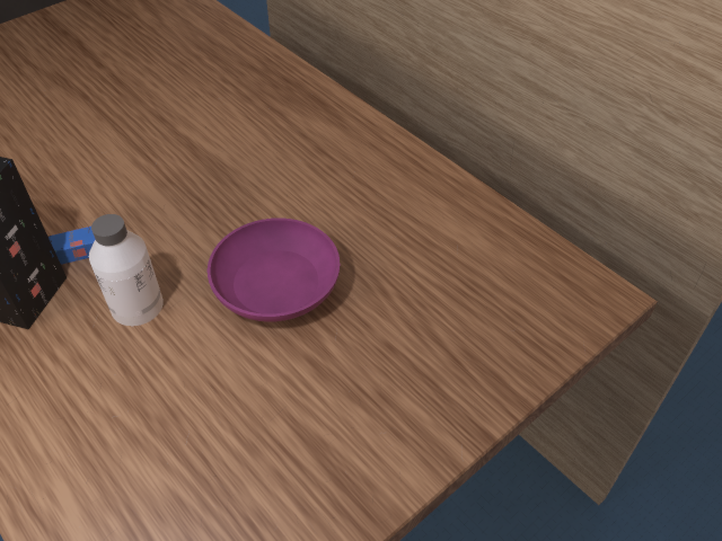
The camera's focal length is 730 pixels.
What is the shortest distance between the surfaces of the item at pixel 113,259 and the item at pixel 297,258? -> ~5.2 centimetres
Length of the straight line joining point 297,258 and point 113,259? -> ~20.6 centimetres
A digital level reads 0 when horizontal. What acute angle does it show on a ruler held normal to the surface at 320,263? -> ~53 degrees
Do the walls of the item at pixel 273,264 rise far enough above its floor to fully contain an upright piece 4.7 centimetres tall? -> no
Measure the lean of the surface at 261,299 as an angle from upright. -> ~90 degrees
